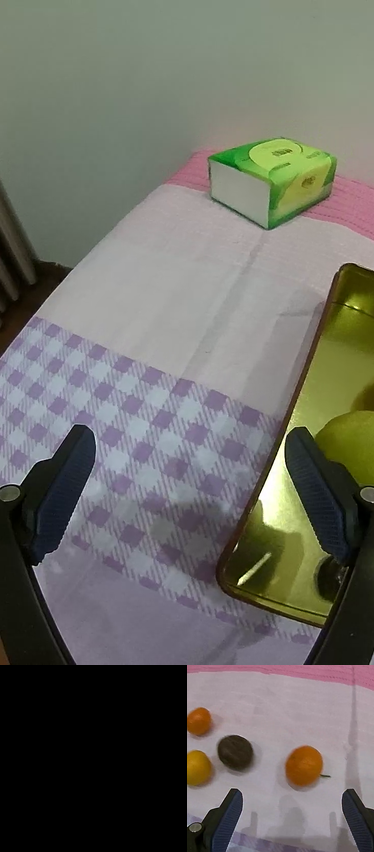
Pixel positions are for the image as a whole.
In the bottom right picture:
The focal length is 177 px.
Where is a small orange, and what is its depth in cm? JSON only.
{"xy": [198, 721], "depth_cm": 19.5}
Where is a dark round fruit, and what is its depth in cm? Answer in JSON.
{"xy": [235, 752], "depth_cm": 17.1}
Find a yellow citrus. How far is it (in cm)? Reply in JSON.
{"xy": [194, 767], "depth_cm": 15.8}
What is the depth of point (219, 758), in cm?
16.7
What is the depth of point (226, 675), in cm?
28.7
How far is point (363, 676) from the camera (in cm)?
27.8
